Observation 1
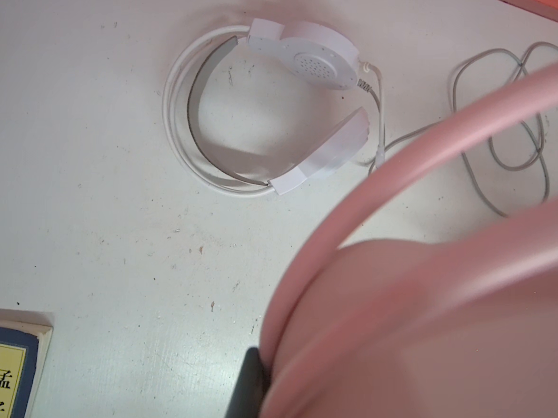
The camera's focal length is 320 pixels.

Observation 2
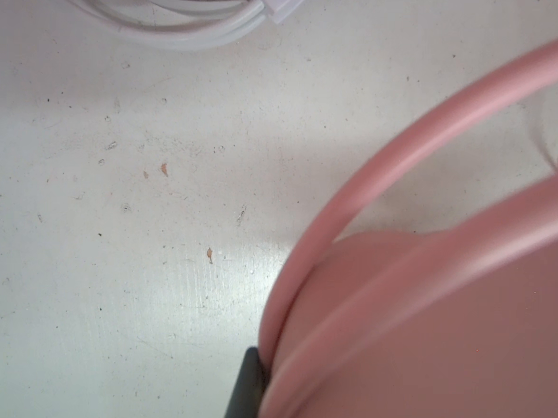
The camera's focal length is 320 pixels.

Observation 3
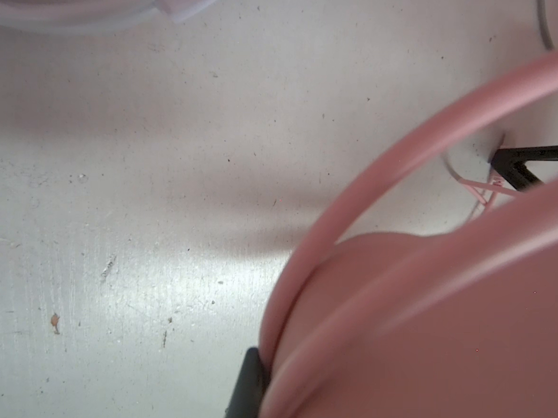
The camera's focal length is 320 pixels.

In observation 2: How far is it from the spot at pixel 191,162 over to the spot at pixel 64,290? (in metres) 0.120 metres.
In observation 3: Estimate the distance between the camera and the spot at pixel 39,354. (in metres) 0.160 metres.
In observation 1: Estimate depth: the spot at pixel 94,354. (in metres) 0.353 metres.
